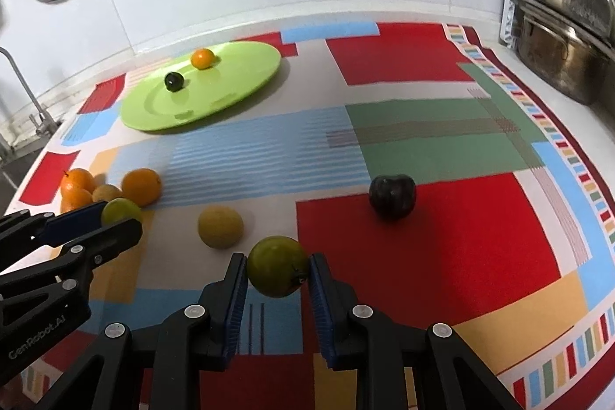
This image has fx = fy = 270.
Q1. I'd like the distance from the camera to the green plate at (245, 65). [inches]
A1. 13.1

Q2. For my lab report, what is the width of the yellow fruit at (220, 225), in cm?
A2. 2.9

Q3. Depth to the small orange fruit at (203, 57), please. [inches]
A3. 13.5

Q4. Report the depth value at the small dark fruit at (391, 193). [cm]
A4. 14.9

